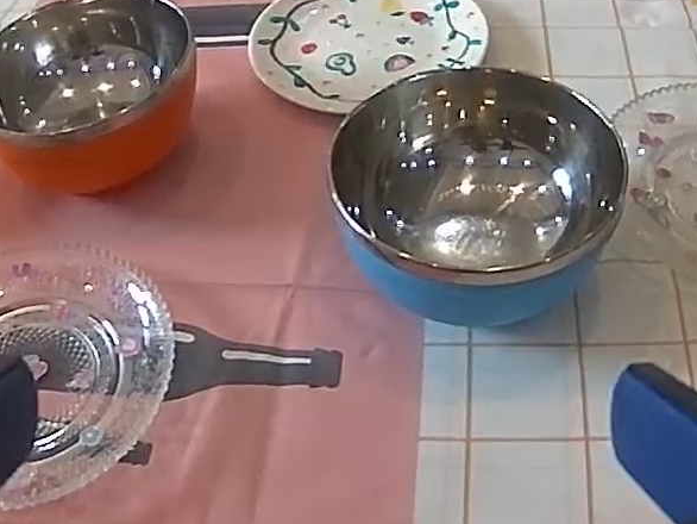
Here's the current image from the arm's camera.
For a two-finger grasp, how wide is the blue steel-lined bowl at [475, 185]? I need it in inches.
4.8
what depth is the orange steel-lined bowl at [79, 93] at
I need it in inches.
19.1
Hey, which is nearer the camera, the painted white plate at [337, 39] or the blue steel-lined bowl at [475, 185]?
blue steel-lined bowl
